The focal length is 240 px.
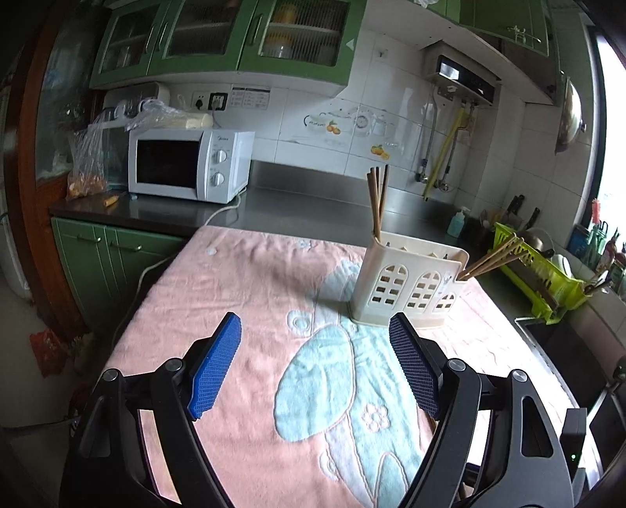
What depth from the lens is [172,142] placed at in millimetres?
642

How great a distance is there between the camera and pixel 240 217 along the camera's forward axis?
704 millimetres

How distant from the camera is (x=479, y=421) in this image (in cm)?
22.3

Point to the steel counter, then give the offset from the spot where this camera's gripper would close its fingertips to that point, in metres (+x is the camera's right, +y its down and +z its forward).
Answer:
[305,203], offset (-0.040, -0.234, 0.839)

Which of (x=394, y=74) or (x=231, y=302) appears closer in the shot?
(x=231, y=302)

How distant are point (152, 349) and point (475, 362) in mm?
508

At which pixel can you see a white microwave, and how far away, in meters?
(187, 164), 0.681 meters

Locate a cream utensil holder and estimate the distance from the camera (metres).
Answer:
(407, 287), 0.351 metres

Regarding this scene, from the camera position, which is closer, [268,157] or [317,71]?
[317,71]

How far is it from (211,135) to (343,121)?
0.611 meters

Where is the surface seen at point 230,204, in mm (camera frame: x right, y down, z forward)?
(-293, -166, 782)

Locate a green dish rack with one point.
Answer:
(539, 273)

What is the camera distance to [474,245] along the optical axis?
100.3 centimetres

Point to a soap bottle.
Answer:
[457, 222]

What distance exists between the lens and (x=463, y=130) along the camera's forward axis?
3.210ft

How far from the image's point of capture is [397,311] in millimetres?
373

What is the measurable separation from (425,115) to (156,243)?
1260mm

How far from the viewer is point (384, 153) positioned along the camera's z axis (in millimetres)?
1063

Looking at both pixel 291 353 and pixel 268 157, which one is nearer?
pixel 291 353

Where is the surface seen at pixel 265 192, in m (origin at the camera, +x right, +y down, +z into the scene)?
(-0.219, -0.266, 1.019)

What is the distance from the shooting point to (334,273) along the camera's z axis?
1.675 feet

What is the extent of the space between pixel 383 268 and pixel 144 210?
74.1 cm
